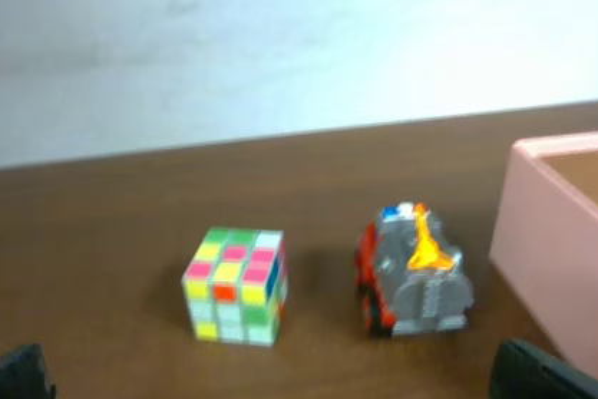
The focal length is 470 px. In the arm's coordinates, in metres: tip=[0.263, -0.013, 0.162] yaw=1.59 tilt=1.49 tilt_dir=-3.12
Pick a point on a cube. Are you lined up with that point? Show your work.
Cube: pixel (234, 280)
Spot straight below the gripper: below the picture
Gap right in the picture ≈ -0.035 m
Gap up in the picture ≈ 0.166 m
Picture right, in the arm's axes = (cos(yaw), sin(yaw)) = (cos(1.59), sin(1.59)) = (-0.019, 1.000)
Picture up, in the arm's axes = (-sin(yaw), cos(yaw)) = (-1.000, -0.019)
Move = gap right × picture right + gap up × picture up = -0.035 × (-0.019, 1.000) + 0.166 × (-1.000, -0.019) = (-0.165, -0.038) m
New position = tip + move = (0.263, -0.013) + (-0.165, -0.038) = (0.098, -0.051) m
Length of the move = √((-0.165)² + (-0.038)²) = 0.169 m
Lined up (within 0.02 m)? 0.169 ≥ 0.02, so no
